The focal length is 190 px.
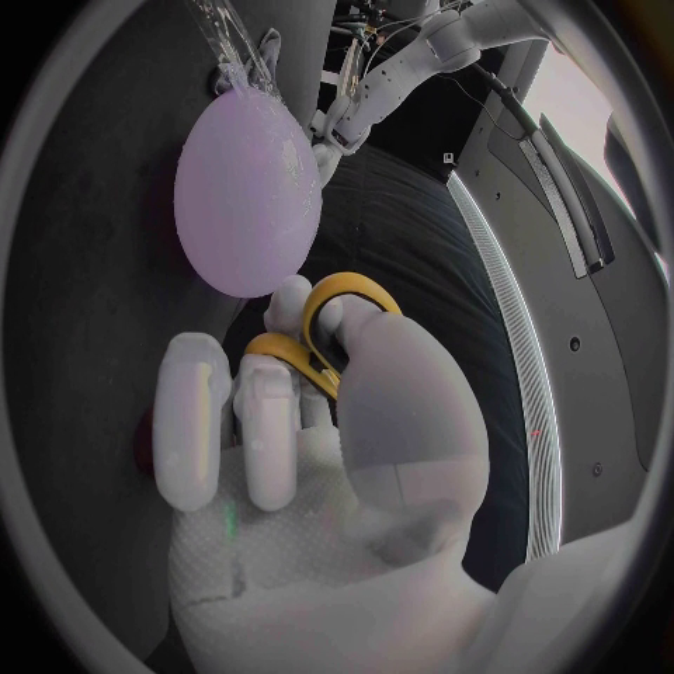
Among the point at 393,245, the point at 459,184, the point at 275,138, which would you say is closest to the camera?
the point at 275,138

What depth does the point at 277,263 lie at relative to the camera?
167mm

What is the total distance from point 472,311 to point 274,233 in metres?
1.408

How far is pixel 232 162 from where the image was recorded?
103mm

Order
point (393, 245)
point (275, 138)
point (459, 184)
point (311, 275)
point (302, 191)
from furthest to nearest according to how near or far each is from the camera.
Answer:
point (459, 184)
point (393, 245)
point (311, 275)
point (302, 191)
point (275, 138)

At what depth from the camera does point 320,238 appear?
99.0 centimetres

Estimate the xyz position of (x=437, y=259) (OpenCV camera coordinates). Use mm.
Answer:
(772, -450, 1214)

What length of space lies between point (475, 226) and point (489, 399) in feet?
4.991

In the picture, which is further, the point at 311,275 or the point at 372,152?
the point at 372,152

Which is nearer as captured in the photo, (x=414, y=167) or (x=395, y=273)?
(x=395, y=273)

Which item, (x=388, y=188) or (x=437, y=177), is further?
(x=437, y=177)

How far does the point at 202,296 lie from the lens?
0.248m

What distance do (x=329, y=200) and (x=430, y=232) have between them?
84.4cm

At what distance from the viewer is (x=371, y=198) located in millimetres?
1311

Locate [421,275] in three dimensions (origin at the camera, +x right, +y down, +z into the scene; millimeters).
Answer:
(567, -302, 1086)

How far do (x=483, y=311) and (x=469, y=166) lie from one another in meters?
1.725

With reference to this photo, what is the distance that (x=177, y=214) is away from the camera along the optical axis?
12.1 cm

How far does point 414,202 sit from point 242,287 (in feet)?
6.039

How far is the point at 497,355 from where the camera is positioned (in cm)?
100.8

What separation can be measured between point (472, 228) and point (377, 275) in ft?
5.092

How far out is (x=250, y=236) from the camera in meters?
0.137

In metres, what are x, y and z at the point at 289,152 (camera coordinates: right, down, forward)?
(-0.033, -0.119, 0.123)

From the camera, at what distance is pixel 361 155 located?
1.726 meters
